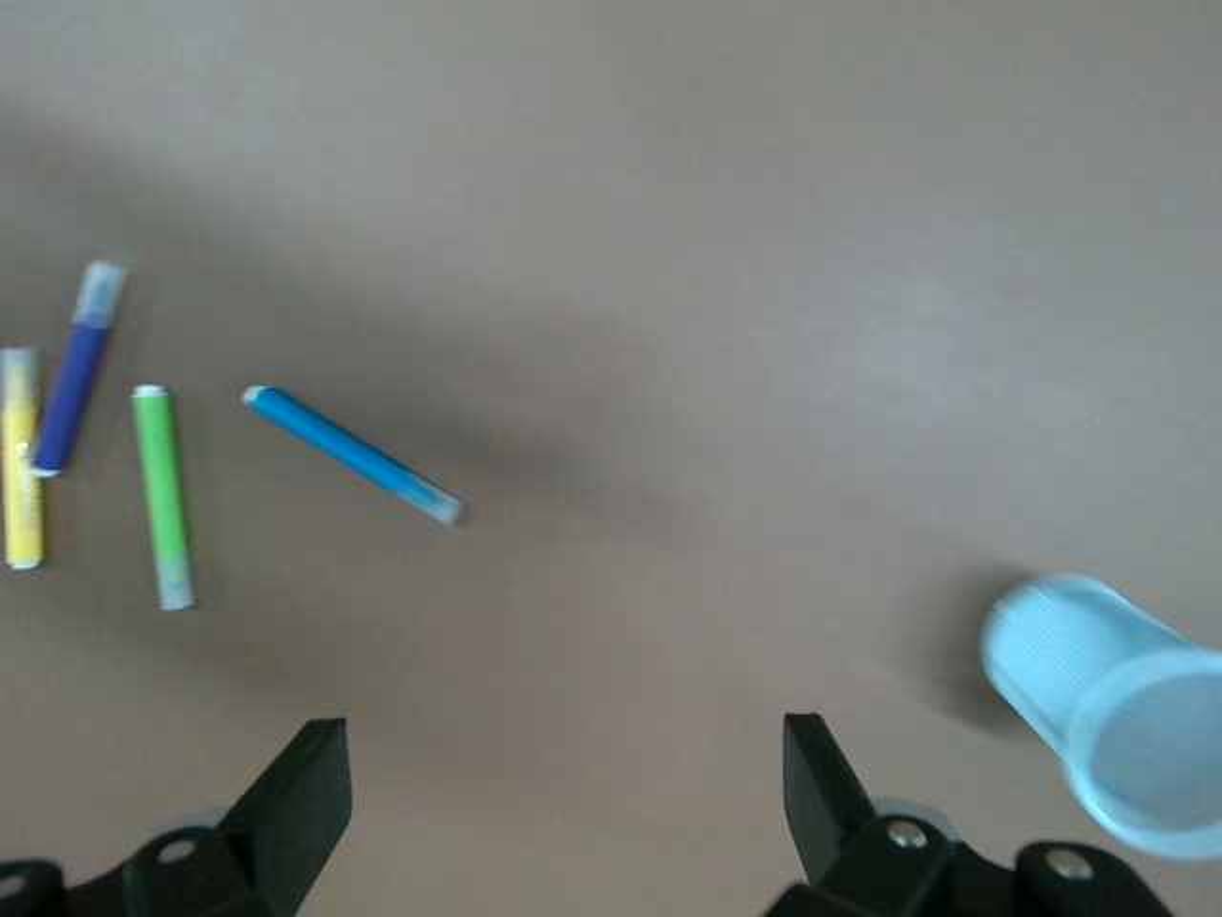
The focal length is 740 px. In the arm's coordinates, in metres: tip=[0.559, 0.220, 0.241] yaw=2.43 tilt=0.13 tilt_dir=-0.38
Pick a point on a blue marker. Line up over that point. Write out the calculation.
Blue marker: pixel (270, 402)
Where the gripper would land: (644, 501)
Offset right in the picture ≈ -0.203 m
Offset up in the picture ≈ 0.056 m
Picture right, in the arm's axes = (cos(yaw), sin(yaw)) = (cos(2.43), sin(2.43)) = (-0.757, 0.653)
Picture up, in the arm's axes = (-sin(yaw), cos(yaw)) = (-0.653, -0.757)
Move = offset right × picture right + offset up × picture up = -0.203 × (-0.757, 0.653) + 0.056 × (-0.653, -0.757) = (0.117, -0.175) m
Target = tip + move = (0.559, 0.220) + (0.117, -0.175) = (0.676, 0.045) m
Length of the move = √(0.117² + (-0.175)²) = 0.211 m
Lined up before the move (within 0.02 m)? 0.211 ≥ 0.02, so no
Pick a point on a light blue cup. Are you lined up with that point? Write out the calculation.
Light blue cup: pixel (1117, 692)
Where the gripper would land: (644, 501)
Offset right in the picture ≈ 0.201 m
Offset up in the picture ≈ -0.059 m
Picture right, in the arm's axes = (cos(yaw), sin(yaw)) = (cos(2.43), sin(2.43)) = (-0.757, 0.653)
Picture up, in the arm's axes = (-sin(yaw), cos(yaw)) = (-0.653, -0.757)
Move = offset right × picture right + offset up × picture up = 0.201 × (-0.757, 0.653) + (-0.059) × (-0.653, -0.757) = (-0.114, 0.176) m
Target = tip + move = (0.559, 0.220) + (-0.114, 0.176) = (0.445, 0.396) m
Length of the move = √((-0.114)² + 0.176²) = 0.210 m
Lined up (within 0.02 m)? 0.210 ≥ 0.02, so no
